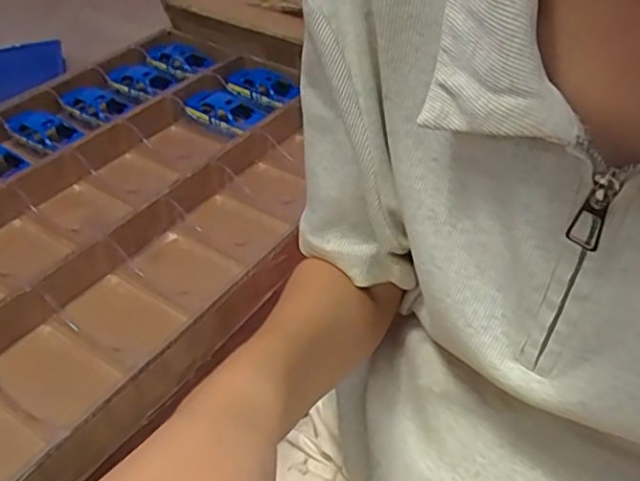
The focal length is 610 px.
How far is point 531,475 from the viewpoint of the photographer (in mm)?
351

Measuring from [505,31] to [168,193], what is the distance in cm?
50.0

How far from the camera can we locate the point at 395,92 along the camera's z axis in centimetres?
28.9

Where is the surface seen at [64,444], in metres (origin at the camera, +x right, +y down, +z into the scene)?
(-0.183, 0.146, 0.436)

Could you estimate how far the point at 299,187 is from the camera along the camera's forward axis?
0.76 m

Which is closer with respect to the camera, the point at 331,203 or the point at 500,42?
the point at 500,42

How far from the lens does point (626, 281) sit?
24.5 cm

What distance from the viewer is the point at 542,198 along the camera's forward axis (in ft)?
0.85

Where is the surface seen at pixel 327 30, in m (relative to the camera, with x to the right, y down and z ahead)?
(0.003, -0.101, 0.293)

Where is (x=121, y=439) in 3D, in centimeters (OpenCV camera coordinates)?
(-15.9, 15.8, 48.5)

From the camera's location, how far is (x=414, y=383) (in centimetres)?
40.4

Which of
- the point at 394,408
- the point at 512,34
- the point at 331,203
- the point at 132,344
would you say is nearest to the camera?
the point at 512,34

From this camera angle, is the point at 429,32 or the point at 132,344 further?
the point at 132,344

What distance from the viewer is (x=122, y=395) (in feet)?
1.55

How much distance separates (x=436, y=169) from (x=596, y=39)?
91mm

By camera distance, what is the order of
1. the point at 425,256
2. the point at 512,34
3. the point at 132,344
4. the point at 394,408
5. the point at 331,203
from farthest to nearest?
the point at 132,344, the point at 394,408, the point at 331,203, the point at 425,256, the point at 512,34

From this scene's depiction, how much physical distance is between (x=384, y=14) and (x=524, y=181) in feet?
0.31

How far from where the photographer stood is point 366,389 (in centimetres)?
42.5

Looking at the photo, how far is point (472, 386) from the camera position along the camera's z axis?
0.37 metres

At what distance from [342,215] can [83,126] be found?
59.9 cm

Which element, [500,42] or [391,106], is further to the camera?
[391,106]

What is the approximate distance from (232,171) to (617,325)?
54.1 centimetres
